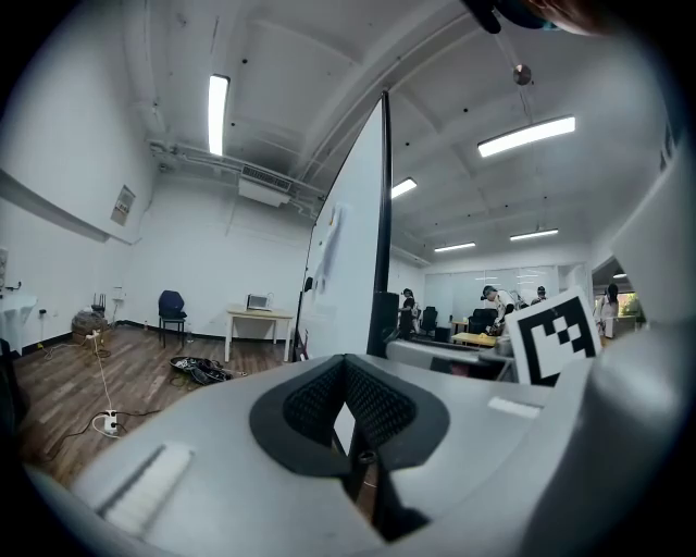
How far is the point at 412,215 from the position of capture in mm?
4280

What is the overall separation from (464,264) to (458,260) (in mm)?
282

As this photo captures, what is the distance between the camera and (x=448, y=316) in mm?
4723

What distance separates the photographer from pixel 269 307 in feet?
8.36

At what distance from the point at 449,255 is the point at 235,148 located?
6502 mm

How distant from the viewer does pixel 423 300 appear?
18.236 ft

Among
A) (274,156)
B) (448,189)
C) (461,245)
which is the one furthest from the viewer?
(461,245)

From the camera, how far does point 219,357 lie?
6.050 ft

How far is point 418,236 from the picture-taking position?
5.49 meters

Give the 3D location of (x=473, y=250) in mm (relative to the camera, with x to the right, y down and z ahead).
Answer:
(4147, -830, 4547)

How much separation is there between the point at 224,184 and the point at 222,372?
3.19m

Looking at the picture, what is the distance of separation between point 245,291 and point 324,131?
296.6cm

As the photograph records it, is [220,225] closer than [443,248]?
Yes

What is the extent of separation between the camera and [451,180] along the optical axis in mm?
2670

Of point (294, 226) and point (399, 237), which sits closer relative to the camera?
point (294, 226)

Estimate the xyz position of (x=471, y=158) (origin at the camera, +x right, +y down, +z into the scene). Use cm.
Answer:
(213.7, -202.2, 203.9)

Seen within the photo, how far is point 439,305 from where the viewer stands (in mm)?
5043
